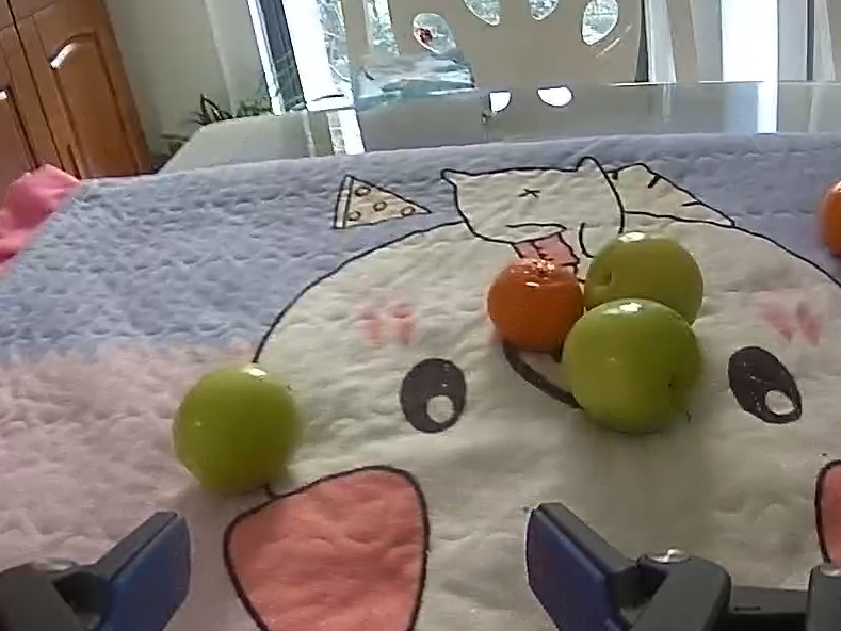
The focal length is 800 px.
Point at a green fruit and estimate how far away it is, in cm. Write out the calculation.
Position in the image: (238, 421)
Opposite edges: (202, 485), (268, 373)
Size in the image = √((268 - 202)² + (485 - 373)²) = 130 px
Actual size ≈ 4.8 cm
Depth = focal length × actual size / size in the image = 800 × 4.8 / 130 = 29.5 cm
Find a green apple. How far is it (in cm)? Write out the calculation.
Position in the image: (629, 358)
Opposite edges: (631, 300), (631, 432)
Size in the image = 432 - 300 = 132 px
Actual size ≈ 4.7 cm
Depth = focal length × actual size / size in the image = 800 × 4.7 / 132 = 28.5 cm
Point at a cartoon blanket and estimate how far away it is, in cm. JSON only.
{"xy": [356, 599], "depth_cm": 24.3}
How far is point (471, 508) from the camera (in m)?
0.267
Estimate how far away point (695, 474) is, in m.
0.257
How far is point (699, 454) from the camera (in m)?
0.263
